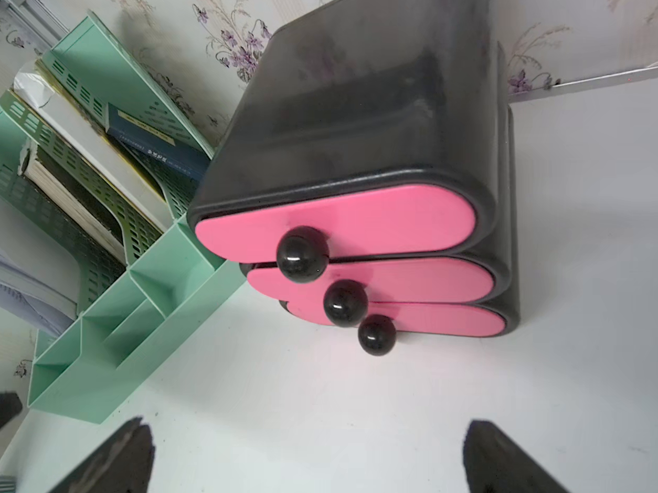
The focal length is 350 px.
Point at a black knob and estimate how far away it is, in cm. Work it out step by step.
Pixel: (303, 249)
Endpoints: (302, 226), (302, 282)
Apparent size = 282 − 226 = 56 px
Physical size ≈ 3.0 cm
Depth = focal length × physical size / apparent size = 350 × 3.0 / 56 = 18.8 cm
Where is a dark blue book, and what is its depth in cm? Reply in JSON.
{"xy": [135, 134], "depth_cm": 49.4}
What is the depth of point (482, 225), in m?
0.163
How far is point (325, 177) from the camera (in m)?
0.180
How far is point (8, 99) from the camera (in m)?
0.470
